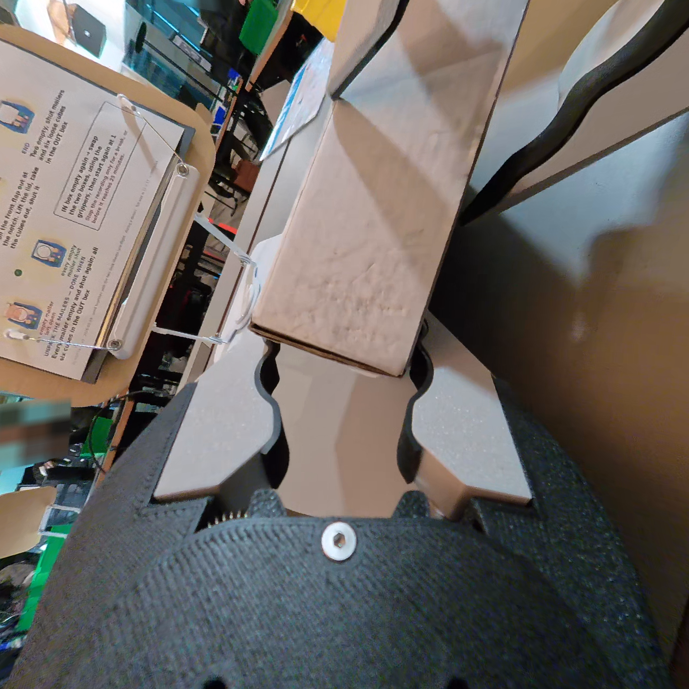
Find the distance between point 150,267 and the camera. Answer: 11.4 inches.
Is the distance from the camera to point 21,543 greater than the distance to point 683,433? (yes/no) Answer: Yes.
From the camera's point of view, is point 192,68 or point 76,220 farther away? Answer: Point 192,68.
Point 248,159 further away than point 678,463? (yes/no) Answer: Yes.
